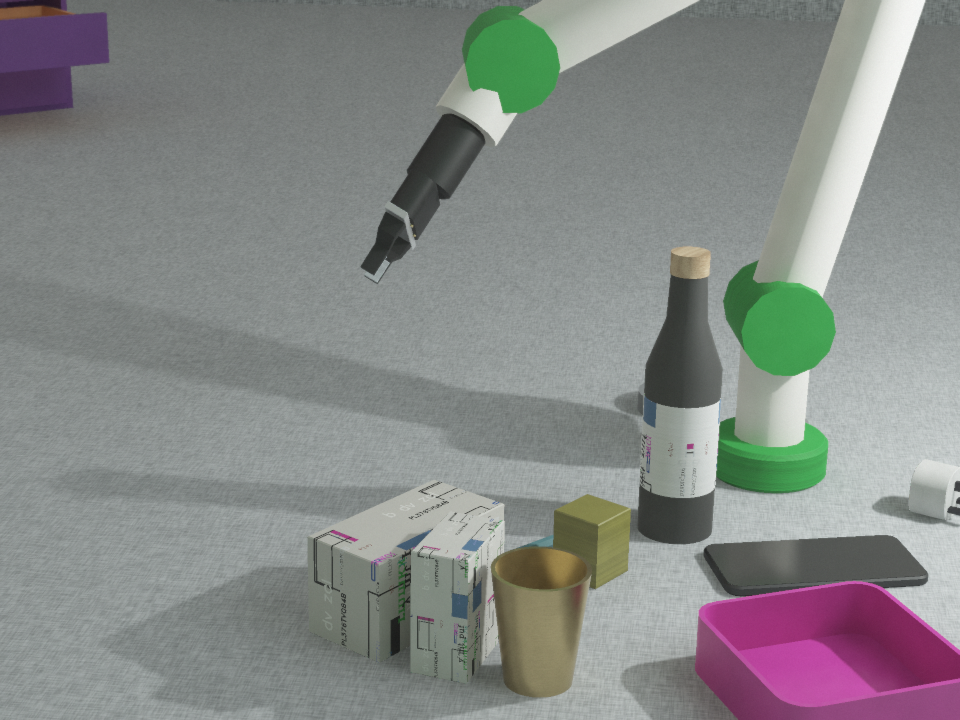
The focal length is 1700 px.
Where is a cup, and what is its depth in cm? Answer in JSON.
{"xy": [539, 617], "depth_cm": 109.0}
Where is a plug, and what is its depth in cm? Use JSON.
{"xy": [935, 490], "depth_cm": 137.8}
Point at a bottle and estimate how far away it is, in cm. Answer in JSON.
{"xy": [681, 411], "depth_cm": 130.5}
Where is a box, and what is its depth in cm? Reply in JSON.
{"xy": [378, 567], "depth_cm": 113.3}
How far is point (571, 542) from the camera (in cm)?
126.9
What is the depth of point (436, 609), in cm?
112.2
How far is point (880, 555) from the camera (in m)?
1.310
